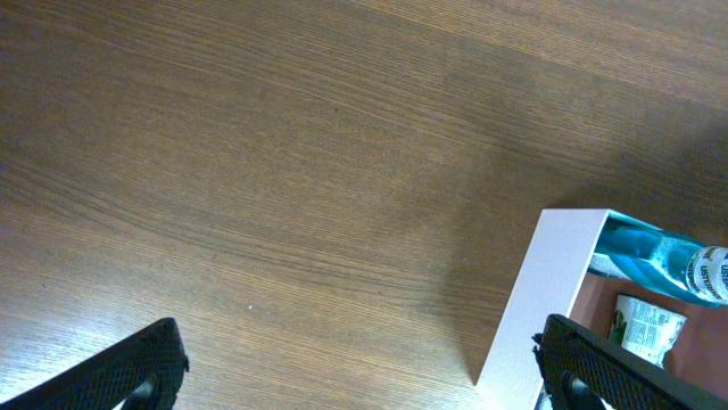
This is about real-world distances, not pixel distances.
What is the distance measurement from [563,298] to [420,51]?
0.258 metres

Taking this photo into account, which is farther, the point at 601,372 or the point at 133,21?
the point at 133,21

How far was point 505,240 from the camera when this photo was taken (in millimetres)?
364

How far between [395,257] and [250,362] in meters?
0.171

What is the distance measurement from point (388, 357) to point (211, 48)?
0.345 meters

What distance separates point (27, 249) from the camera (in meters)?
0.345

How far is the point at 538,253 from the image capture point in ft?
1.123

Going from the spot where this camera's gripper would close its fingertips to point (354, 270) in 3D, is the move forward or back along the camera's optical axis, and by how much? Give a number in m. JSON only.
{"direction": "forward", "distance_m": 0.262}

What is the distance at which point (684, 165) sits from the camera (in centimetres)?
37.4

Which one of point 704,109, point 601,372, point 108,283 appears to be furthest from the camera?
point 704,109

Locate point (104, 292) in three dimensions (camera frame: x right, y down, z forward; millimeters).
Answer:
(-248, 82, 347)

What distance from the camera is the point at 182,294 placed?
0.350 meters

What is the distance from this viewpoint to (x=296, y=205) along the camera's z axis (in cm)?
35.6

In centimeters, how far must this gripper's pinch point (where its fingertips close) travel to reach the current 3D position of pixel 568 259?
25.8

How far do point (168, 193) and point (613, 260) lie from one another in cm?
38.0

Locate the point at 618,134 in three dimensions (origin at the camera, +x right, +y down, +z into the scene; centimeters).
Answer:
(25.7, -7.2, 37.1)

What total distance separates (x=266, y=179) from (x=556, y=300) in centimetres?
27.3

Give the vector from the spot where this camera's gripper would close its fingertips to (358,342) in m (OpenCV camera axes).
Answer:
(-0.005, 0.098, 0.261)

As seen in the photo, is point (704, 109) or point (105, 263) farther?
point (704, 109)

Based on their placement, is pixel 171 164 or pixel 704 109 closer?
pixel 171 164

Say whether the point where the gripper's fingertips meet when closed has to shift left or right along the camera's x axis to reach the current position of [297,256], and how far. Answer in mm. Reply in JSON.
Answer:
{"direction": "left", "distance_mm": 64}

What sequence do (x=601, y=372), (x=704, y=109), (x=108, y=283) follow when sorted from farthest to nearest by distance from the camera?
(x=704, y=109)
(x=108, y=283)
(x=601, y=372)

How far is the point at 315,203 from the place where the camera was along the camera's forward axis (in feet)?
1.171

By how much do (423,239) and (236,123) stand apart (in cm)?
21.4

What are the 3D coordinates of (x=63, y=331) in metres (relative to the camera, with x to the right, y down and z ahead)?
(-0.285, 0.119, 0.345)

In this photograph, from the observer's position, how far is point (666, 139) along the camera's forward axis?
37.4cm

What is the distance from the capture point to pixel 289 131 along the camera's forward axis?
358mm
